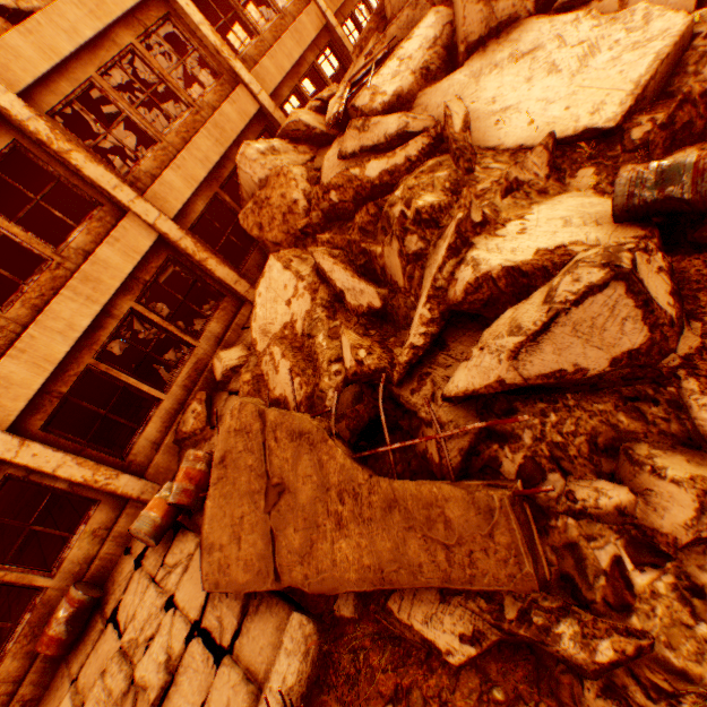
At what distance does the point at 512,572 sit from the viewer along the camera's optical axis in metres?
2.42

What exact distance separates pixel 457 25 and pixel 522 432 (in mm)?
8080

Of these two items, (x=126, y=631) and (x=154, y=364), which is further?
(x=154, y=364)

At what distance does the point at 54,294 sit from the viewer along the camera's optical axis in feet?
22.0

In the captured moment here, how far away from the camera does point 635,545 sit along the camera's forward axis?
271cm

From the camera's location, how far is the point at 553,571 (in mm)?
2923

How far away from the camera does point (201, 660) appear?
173 inches

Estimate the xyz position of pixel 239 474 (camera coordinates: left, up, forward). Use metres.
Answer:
(1.35, -1.43, 4.29)

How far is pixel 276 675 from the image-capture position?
3581mm

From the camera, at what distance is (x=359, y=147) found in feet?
23.7

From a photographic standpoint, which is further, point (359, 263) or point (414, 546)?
point (359, 263)

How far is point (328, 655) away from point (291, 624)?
472 millimetres

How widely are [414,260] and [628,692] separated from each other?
405 centimetres

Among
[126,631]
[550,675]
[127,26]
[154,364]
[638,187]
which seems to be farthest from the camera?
[154,364]

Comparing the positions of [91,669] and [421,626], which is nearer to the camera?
[421,626]

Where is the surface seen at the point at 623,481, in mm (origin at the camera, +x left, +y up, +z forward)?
(-2217, -1047, 2967)

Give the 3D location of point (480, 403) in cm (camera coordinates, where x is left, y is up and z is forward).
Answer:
(-127, -50, 364)

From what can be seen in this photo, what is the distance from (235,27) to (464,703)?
84.4 m

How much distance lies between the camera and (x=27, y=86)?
6507 millimetres

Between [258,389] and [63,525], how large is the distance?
23.3ft

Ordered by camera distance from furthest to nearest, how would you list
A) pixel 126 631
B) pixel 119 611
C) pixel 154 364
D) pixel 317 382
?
pixel 154 364, pixel 119 611, pixel 126 631, pixel 317 382

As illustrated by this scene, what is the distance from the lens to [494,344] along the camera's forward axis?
301 cm

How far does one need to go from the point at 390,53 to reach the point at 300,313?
268 inches
